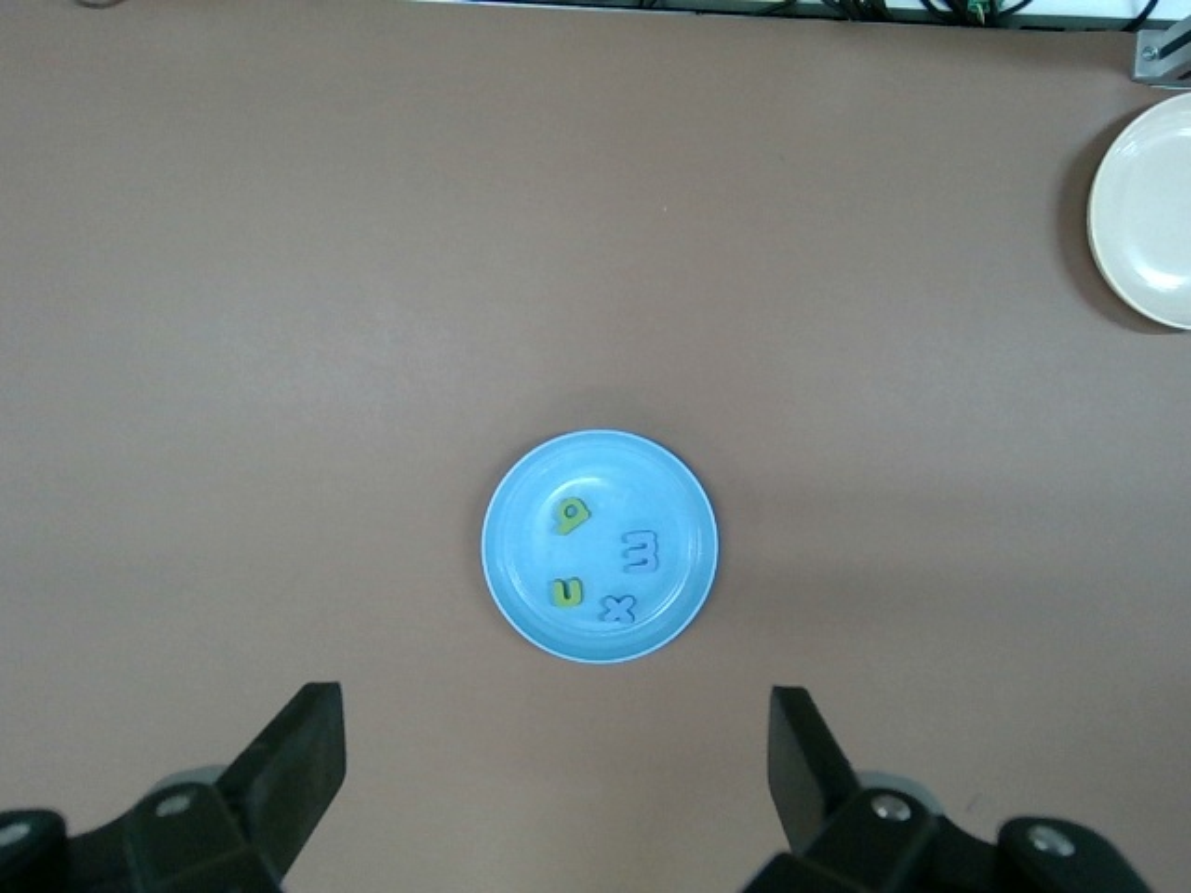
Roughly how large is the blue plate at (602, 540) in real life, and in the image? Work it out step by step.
True span ≈ 19.9 cm
Edge pixels: (482, 546), (717, 546)
Span in pixels = 717 − 482 = 235 px
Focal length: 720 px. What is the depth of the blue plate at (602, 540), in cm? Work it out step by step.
Distance = focal length × true span ÷ span in pixels = 720 × 19.9 ÷ 235 = 61.0 cm
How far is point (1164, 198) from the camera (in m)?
0.61
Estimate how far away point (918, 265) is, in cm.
62.8
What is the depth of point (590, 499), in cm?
62.8
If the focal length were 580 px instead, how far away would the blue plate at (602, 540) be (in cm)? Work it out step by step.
Distance = focal length × true span ÷ span in pixels = 580 × 19.9 ÷ 235 = 49.1 cm
